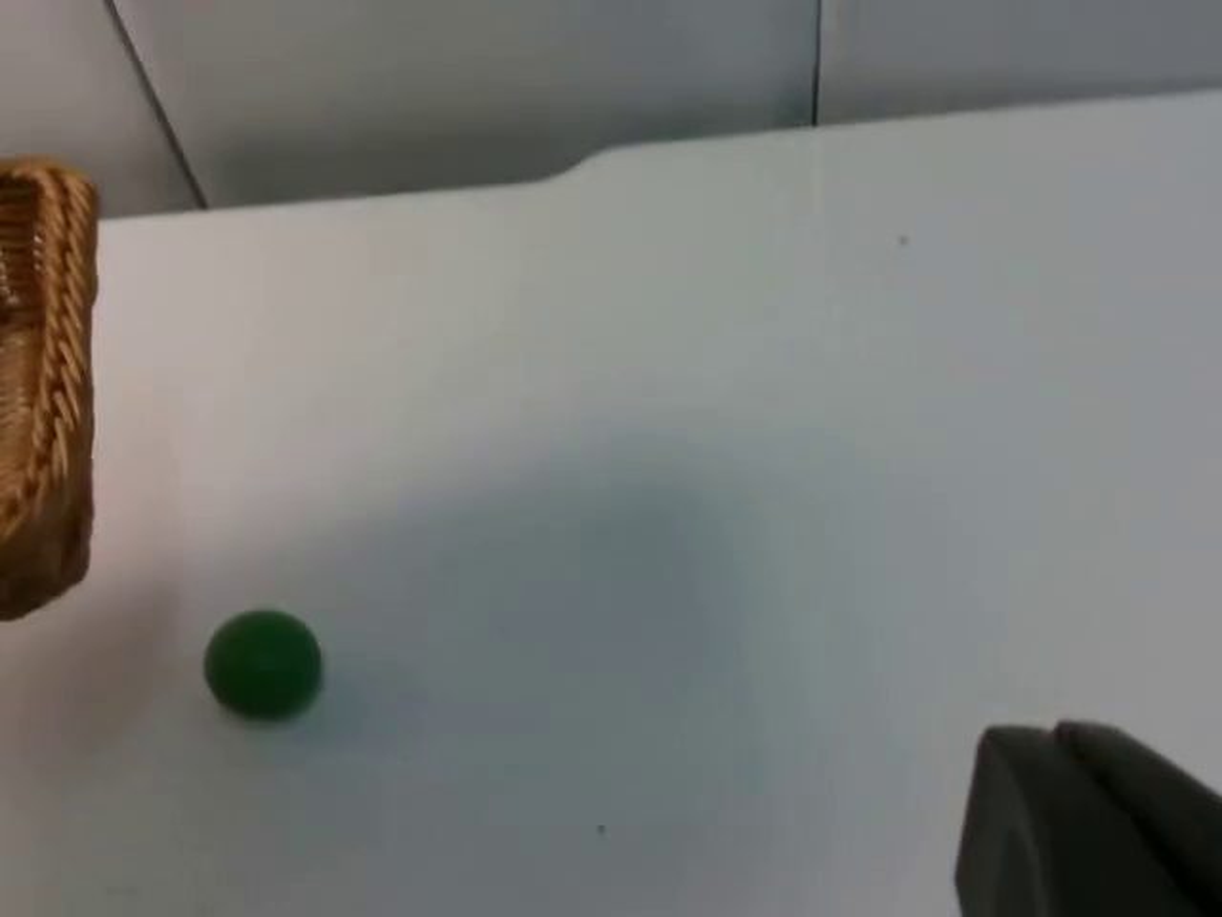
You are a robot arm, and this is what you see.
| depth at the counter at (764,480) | 20.9 in. |
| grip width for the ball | 1.7 in. |
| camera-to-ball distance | 17.7 in. |
